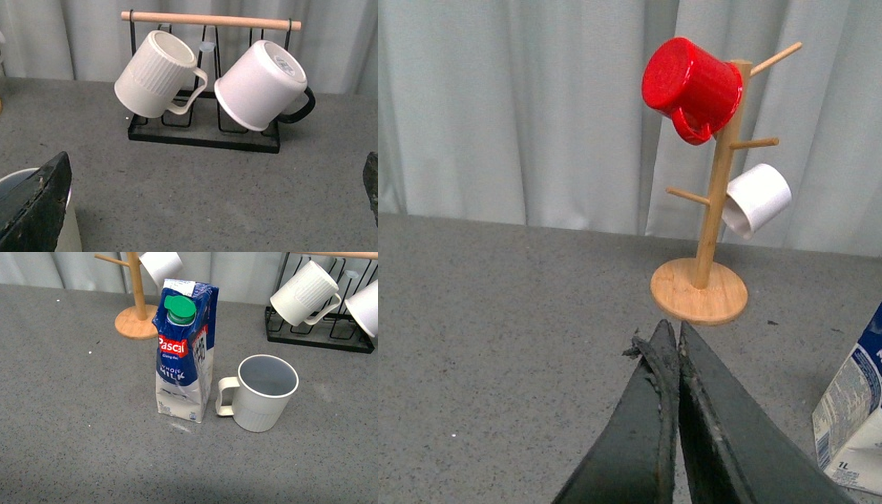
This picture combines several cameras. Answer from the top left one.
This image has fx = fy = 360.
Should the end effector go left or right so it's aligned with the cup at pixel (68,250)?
It's left for the cup at pixel (68,250).
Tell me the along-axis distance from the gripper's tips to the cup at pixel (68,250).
About 0.133 m, forward only.
